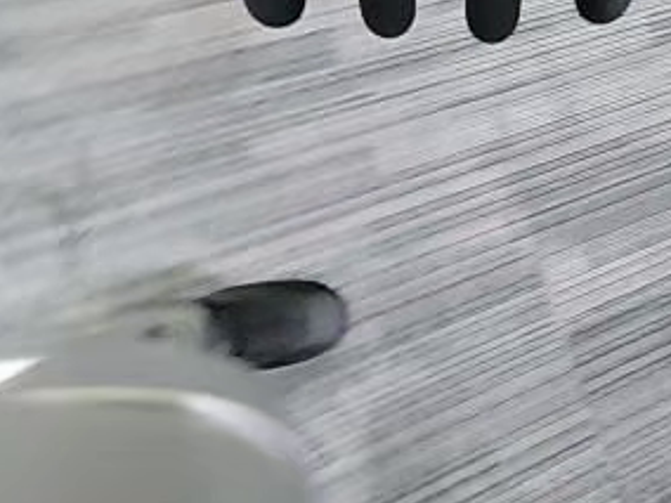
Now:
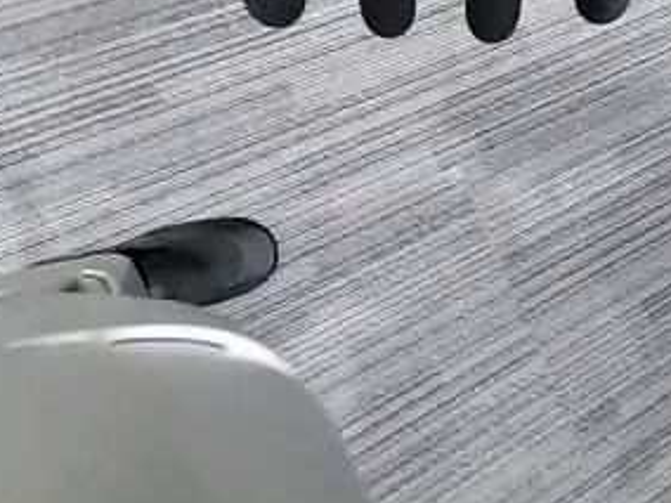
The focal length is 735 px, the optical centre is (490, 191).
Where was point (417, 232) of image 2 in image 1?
[482, 303]
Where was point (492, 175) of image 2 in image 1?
[562, 251]
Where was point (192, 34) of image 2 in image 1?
[288, 93]
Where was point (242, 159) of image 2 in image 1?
[320, 218]
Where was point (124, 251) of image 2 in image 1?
[201, 304]
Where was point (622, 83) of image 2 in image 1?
out of view
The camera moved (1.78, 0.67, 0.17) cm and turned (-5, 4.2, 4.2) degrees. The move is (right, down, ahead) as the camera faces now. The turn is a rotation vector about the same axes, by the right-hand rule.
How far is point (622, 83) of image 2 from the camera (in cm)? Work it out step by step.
In image 1: out of view, so can't triangulate
Depth ≈ 75.4 cm
